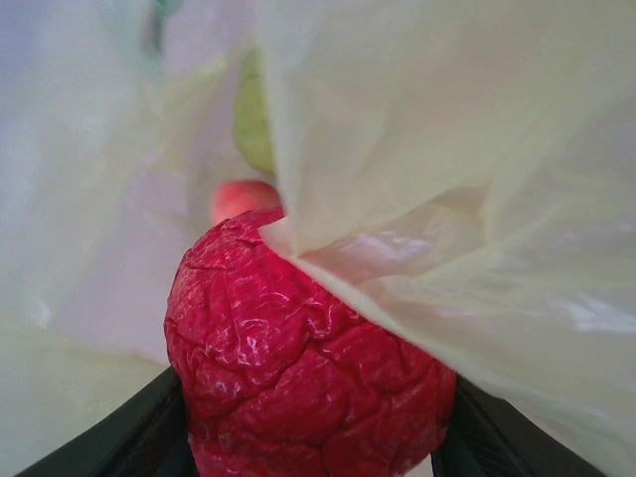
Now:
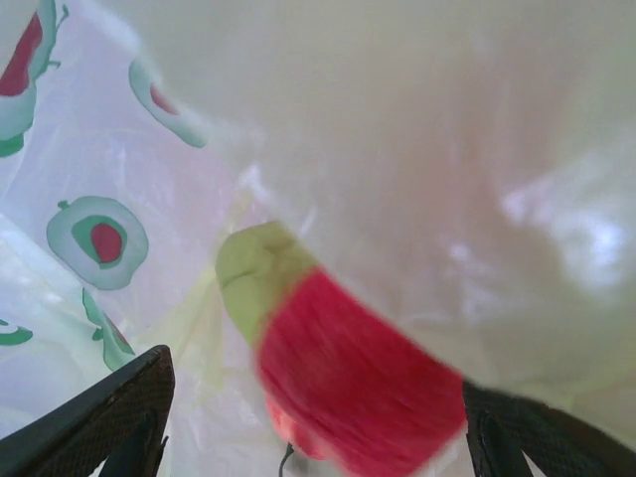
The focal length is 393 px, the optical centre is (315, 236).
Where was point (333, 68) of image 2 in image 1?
out of view
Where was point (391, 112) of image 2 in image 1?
out of view
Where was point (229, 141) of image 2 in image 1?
out of view
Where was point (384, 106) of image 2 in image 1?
out of view
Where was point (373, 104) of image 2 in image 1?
out of view
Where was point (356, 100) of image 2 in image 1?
out of view
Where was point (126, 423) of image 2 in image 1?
on the gripper
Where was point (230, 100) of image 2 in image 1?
out of view
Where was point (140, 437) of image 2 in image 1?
on the gripper
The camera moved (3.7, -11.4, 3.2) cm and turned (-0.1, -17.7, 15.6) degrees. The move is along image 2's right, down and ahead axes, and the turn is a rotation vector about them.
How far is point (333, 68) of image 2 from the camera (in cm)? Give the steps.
Same point in image 1: out of view, so can't triangulate
Depth ≈ 20.5 cm
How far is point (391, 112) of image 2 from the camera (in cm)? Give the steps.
Same point in image 1: out of view, so can't triangulate
Depth ≈ 18.9 cm
